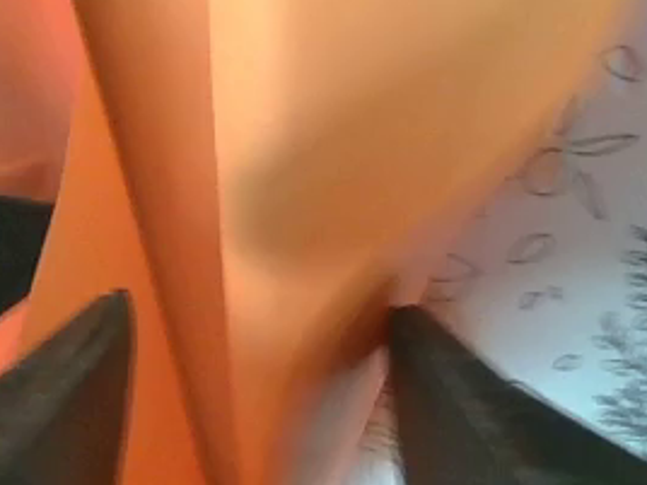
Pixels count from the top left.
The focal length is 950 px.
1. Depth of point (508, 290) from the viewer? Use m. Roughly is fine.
0.18 m.
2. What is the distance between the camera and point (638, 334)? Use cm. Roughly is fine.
17 cm.
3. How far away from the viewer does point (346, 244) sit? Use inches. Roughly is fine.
6 in.
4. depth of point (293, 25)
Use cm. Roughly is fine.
17 cm.
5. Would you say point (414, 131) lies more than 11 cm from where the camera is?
Yes.
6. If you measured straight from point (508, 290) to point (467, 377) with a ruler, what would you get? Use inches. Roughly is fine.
3 in.
